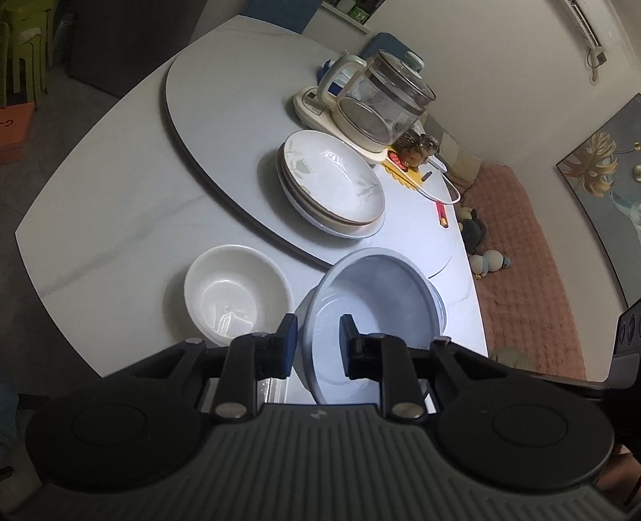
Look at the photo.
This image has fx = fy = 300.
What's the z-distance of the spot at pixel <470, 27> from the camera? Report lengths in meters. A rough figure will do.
1.29
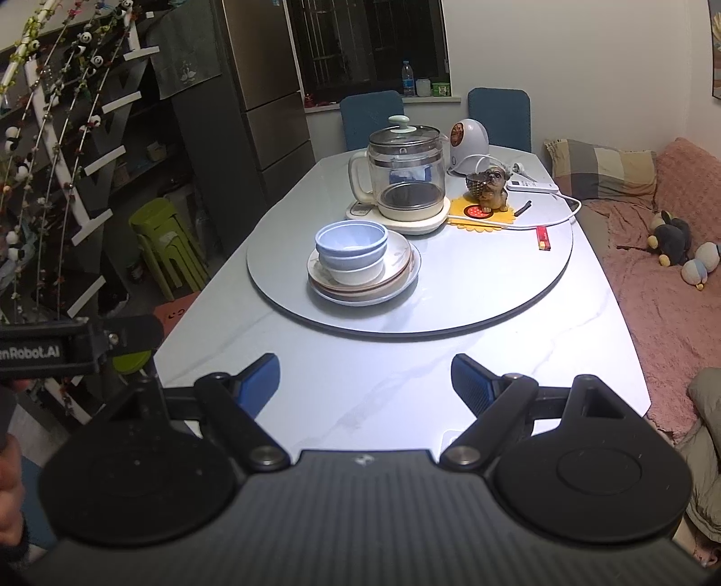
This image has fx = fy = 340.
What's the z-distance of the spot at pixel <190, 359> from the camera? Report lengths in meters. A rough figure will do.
0.55
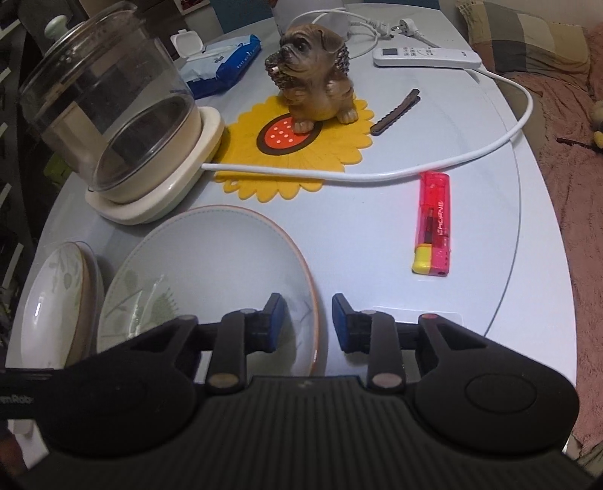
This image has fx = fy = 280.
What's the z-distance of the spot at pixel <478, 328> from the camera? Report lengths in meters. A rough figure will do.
0.14
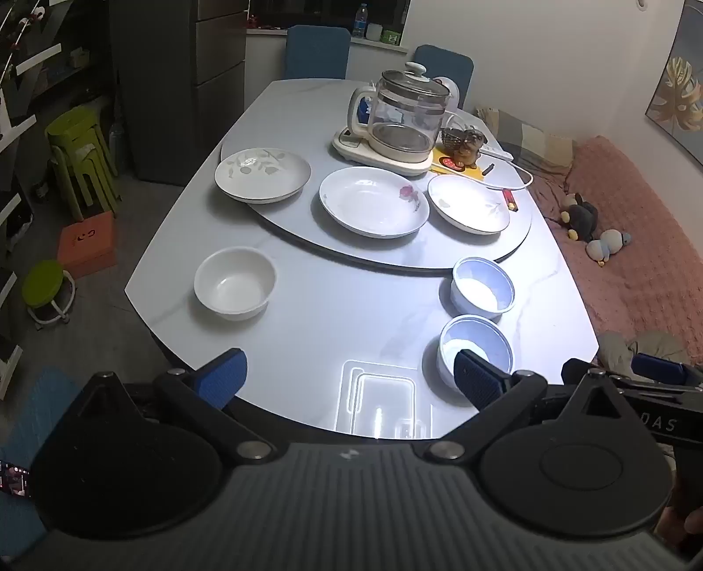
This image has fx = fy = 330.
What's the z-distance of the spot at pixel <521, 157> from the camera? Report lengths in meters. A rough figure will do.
1.73
